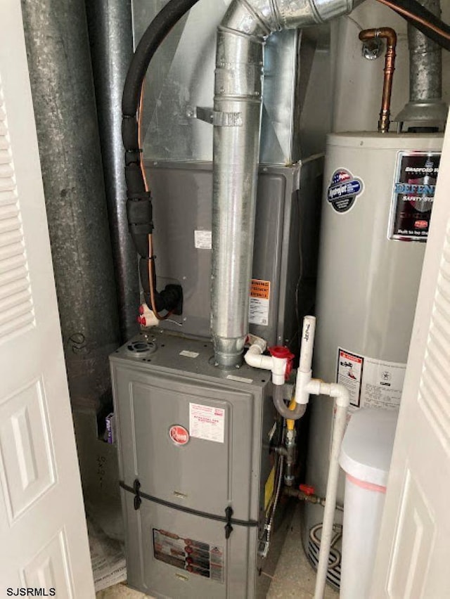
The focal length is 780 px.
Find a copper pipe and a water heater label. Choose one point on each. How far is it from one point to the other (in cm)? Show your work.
Copper pipe: pixel (387, 70), depth ~ 207.6 cm
Water heater label: pixel (413, 195), depth ~ 189.7 cm
Difference across the image ~ 35.8 cm
Depth difference = 207.6 - 189.7 = 17.9 cm
Distance = sqrt(difference across the image**2 + depth difference**2) = sqrt(35.8**2 + 17.9**2) = 40.0 cm
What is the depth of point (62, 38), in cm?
206.7
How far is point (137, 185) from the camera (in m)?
1.968
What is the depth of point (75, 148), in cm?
217.0
